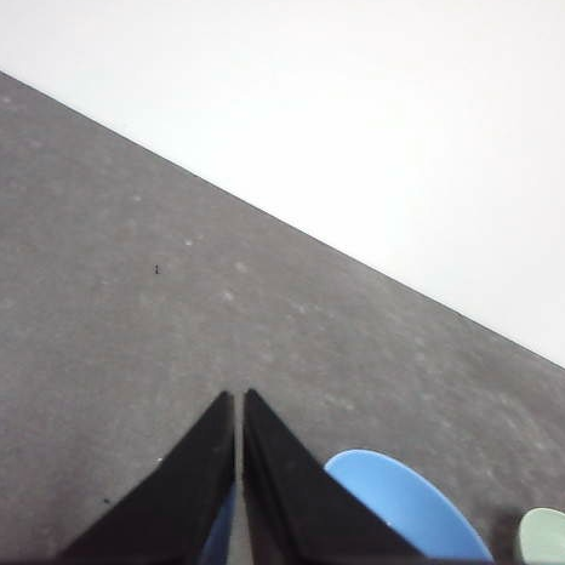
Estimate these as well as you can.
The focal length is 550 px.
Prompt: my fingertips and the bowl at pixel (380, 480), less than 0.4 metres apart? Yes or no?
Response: Yes.

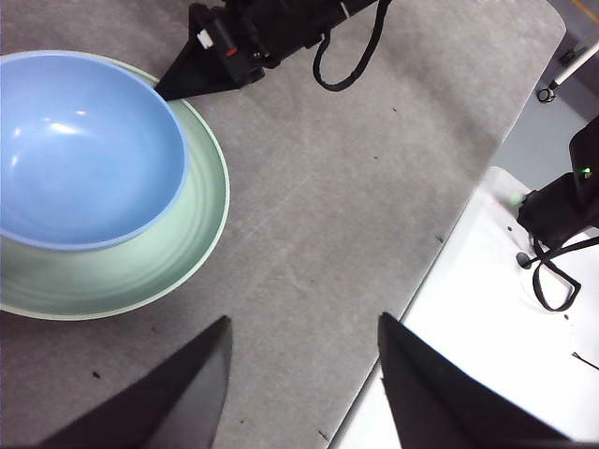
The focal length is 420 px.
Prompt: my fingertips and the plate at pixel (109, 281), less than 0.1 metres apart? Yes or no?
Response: No.

